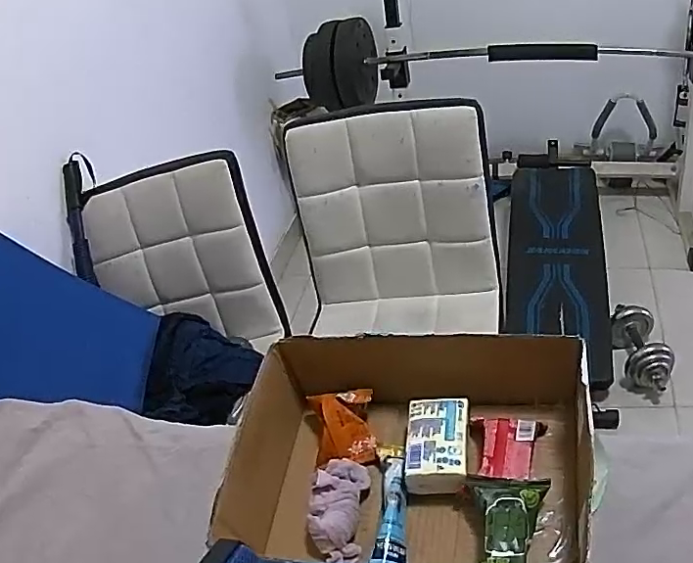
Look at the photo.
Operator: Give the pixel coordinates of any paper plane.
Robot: paper plane not visible
Operator: Tell me the distance from the camera to the spot at pixel x=326, y=103. Give it in centimetres. Leave out the unit.
Robot: 202
Operator: camera to the spot at pixel x=404, y=66 distance pls
Give it in centimetres. Leave out the unit.
Robot: 204
Operator: Are the camera and the cardboard box at x=303, y=416 separated by more than 100cm? Reply YES or NO.
Robot: NO
